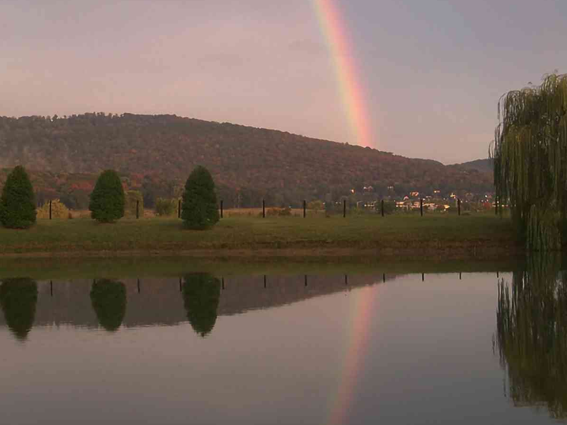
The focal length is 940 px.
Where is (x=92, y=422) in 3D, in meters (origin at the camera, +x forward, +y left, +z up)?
(9.65, 1.96, -2.15)

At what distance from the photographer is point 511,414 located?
10027mm

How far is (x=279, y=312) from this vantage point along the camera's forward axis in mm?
18434

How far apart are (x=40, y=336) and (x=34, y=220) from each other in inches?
810

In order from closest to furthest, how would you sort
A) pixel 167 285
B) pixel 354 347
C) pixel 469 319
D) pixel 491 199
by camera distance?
pixel 354 347
pixel 469 319
pixel 167 285
pixel 491 199

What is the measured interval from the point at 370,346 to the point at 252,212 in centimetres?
3436

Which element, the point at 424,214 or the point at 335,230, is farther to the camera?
the point at 424,214

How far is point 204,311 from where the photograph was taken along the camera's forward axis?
60.7ft

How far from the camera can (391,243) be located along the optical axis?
112 feet

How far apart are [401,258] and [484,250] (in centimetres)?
294

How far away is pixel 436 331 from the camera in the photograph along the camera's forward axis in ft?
51.4

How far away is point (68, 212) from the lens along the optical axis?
142ft

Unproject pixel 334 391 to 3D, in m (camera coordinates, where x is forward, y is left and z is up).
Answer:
(11.17, -0.59, -2.09)

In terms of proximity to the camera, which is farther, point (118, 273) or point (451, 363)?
point (118, 273)

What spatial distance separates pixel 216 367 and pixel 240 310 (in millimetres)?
6177

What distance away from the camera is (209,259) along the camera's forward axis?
32.5 m

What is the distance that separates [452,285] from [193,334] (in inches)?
368

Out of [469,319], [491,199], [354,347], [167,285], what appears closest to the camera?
[354,347]

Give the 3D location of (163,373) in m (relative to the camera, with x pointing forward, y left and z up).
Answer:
(12.31, 1.58, -2.09)

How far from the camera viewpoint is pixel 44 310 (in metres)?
18.9

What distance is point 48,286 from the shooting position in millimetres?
23382

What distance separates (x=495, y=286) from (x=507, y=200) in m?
9.28

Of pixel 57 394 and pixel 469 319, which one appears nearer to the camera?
pixel 57 394
